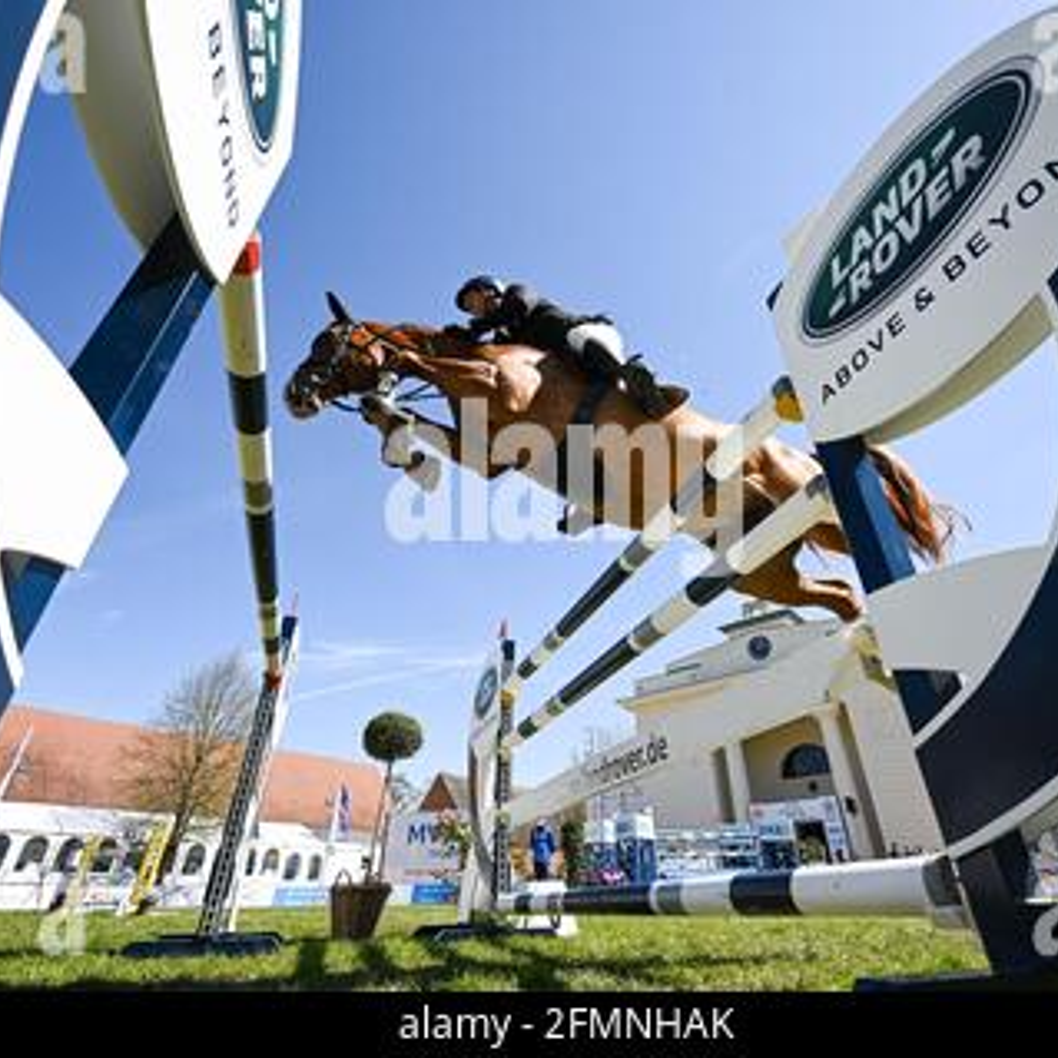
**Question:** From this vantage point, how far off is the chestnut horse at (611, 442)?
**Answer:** 269 cm.

